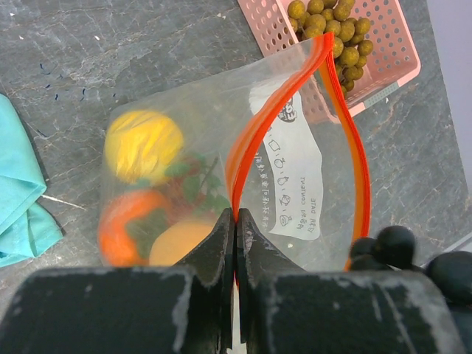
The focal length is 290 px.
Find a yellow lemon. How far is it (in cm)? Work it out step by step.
Position in the image: (143, 140)
Opposite edges: (123, 181), (158, 112)
Size in the image = √((158 - 123)² + (181 - 112)²) = 77 px
Real size ≈ 7.6 cm
Depth = focal length × real size / size in the image = 290 × 7.6 / 77 = 28.6 cm
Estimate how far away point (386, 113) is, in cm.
51.9
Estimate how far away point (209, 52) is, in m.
0.38
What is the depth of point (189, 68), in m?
0.37
